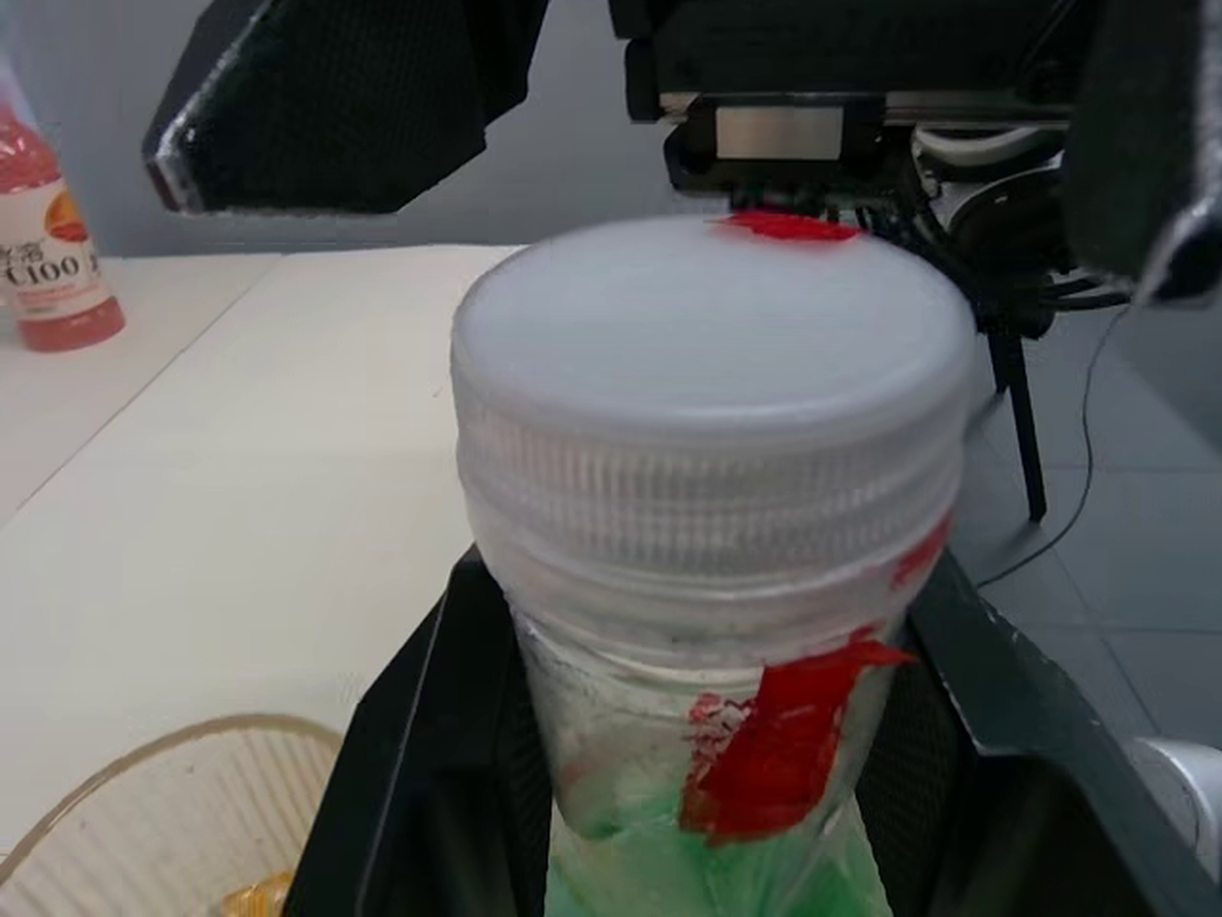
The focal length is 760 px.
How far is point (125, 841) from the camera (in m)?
0.144
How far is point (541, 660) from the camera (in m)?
0.061
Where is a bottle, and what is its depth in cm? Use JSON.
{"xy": [655, 572], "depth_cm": 5.0}
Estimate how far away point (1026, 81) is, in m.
0.092
